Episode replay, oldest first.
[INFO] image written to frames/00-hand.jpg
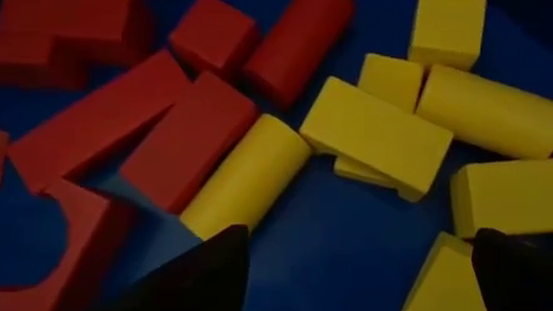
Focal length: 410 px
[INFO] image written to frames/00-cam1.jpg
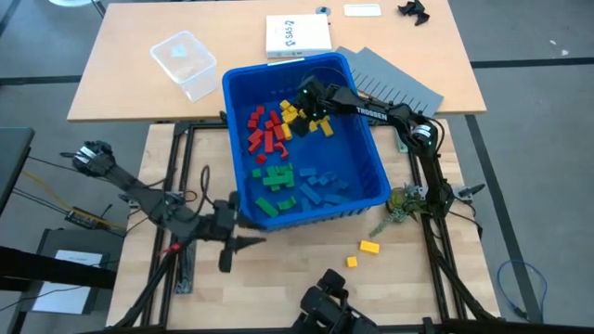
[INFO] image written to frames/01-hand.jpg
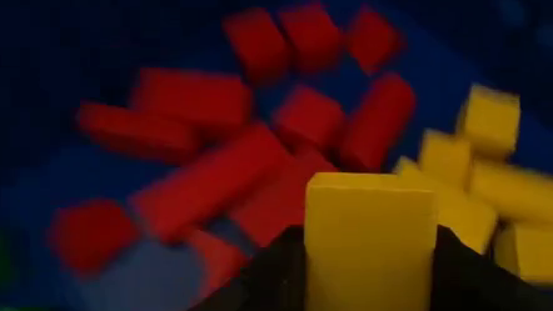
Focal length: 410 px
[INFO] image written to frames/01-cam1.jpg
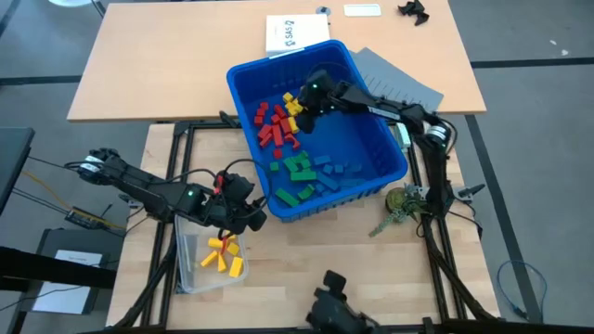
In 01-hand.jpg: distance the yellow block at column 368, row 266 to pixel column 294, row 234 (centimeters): 2.0
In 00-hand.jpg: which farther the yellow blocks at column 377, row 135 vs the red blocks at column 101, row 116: red blocks
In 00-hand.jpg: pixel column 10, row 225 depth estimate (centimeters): 21.7
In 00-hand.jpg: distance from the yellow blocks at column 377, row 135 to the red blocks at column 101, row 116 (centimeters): 12.9
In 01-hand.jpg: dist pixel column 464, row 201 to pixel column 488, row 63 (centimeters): 10.8
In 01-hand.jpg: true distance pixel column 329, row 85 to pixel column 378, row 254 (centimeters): 20.3
